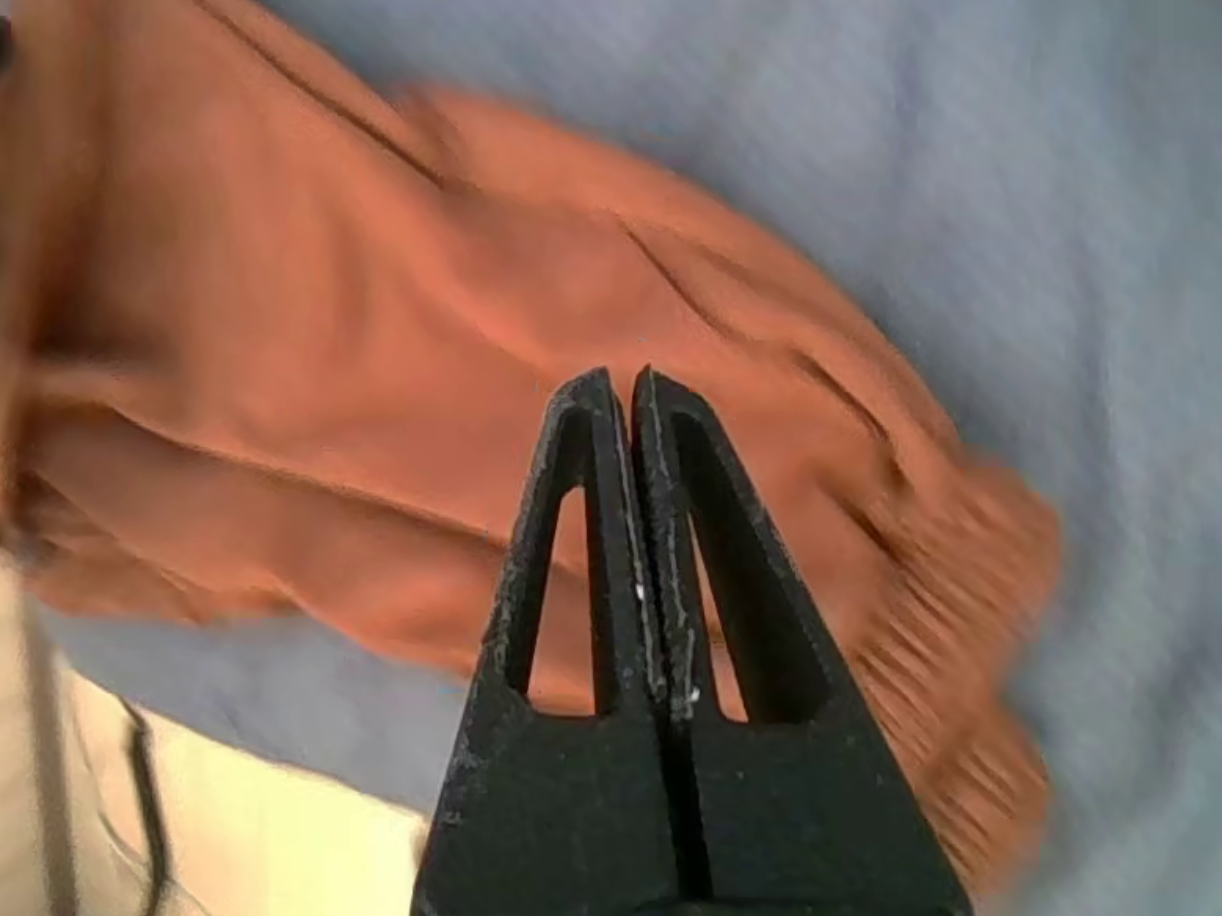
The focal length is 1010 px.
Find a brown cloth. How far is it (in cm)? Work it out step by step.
Pixel: (319, 265)
Endpoints: (439, 667), (598, 143)
Size in pixels = √((598 - 439)² + (667 - 143)²) = 548 px
Real size ≈ 19.2 cm
Distance from the camera = focal length × real size / size in pixels = 1010 × 19.2 / 548 = 35.4 cm
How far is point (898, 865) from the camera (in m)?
0.070
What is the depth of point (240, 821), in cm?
144.3
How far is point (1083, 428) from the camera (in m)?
0.299
